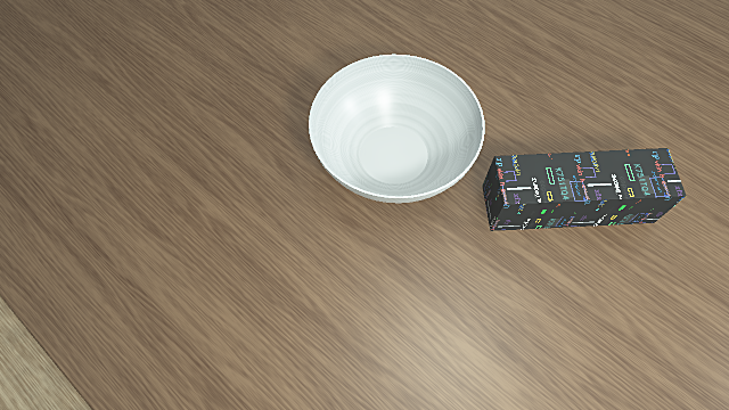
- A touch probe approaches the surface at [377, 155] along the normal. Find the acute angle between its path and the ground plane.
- 90°
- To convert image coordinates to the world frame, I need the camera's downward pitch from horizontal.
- 63°
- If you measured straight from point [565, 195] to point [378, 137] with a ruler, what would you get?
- 8 inches
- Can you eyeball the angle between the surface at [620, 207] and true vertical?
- 0°
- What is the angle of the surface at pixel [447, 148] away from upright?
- 49°
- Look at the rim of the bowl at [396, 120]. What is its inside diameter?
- 7 inches
